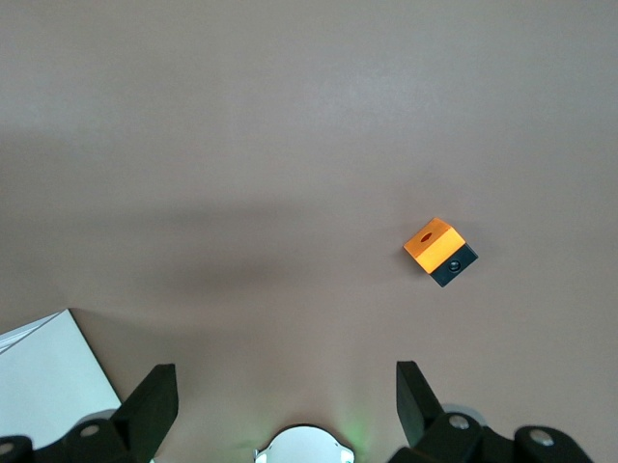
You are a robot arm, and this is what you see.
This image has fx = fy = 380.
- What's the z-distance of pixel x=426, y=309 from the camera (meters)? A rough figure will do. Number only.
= 0.65
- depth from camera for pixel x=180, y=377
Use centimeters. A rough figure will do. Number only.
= 68
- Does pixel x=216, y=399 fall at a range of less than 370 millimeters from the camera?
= Nope.
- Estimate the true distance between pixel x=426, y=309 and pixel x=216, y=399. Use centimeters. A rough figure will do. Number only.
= 42
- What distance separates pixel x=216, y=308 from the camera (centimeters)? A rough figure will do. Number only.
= 65
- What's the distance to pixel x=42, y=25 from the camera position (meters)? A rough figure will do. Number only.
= 0.54
